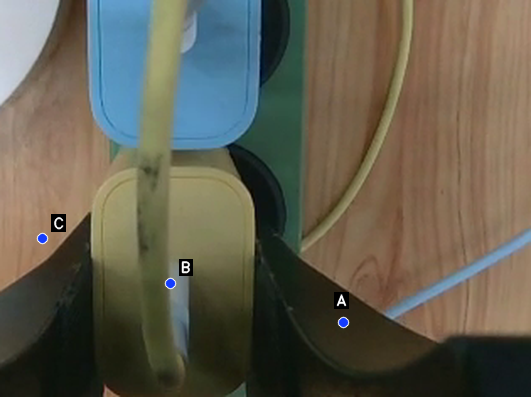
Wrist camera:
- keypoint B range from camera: 10.6 cm.
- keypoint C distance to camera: 18.4 cm.
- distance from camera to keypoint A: 8.9 cm.
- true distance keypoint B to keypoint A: 3.0 cm.
